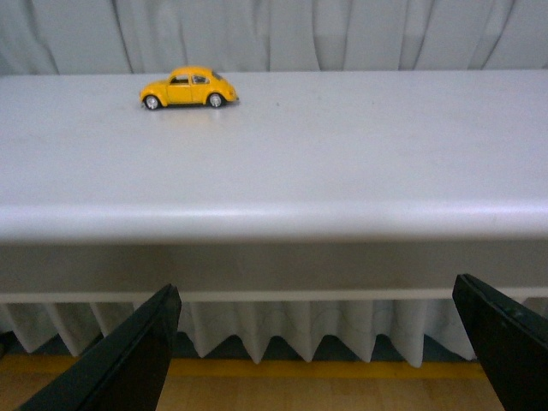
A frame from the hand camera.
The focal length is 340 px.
Quick one: depth of the surface at <336, 68>?
0.607 m.
Quick one: depth of the surface at <503, 308>?
0.080 m.
Quick one: depth of the surface at <204, 87>?
0.437 m.
Quick one: depth of the surface at <154, 20>?
0.567 m.
Quick one: depth of the surface at <282, 130>?
0.386 m.
Quick one: depth of the surface at <495, 231>?
0.240 m.
